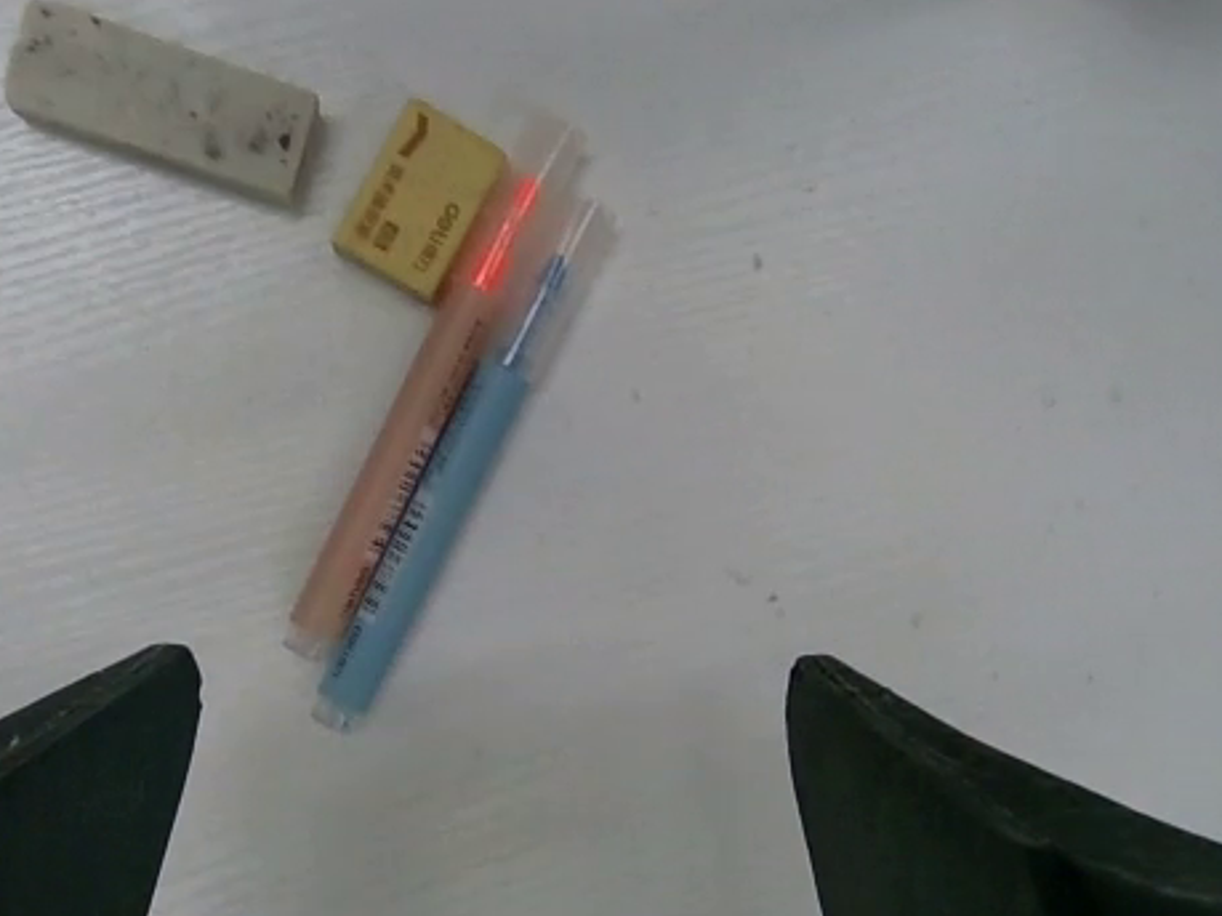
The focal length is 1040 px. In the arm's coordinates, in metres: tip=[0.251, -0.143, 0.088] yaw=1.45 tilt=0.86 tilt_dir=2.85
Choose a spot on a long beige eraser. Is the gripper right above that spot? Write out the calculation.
Long beige eraser: pixel (94, 81)
Where the gripper would land: (434, 621)
Offset right in the picture ≈ -0.064 m
Offset up in the picture ≈ 0.102 m
Picture right, in the arm's axes = (cos(yaw), sin(yaw)) = (cos(1.45), sin(1.45)) = (0.121, 0.993)
Picture up, in the arm's axes = (-sin(yaw), cos(yaw)) = (-0.993, 0.121)
Move = offset right × picture right + offset up × picture up = -0.064 × (0.121, 0.993) + 0.102 × (-0.993, 0.121) = (-0.109, -0.051) m
New position = tip + move = (0.251, -0.143) + (-0.109, -0.051) = (0.142, -0.194) m
Distance to move = √((-0.109)² + (-0.051)²) = 0.120 m
Lined up (within 0.02 m)? 0.120 ≥ 0.02, so no
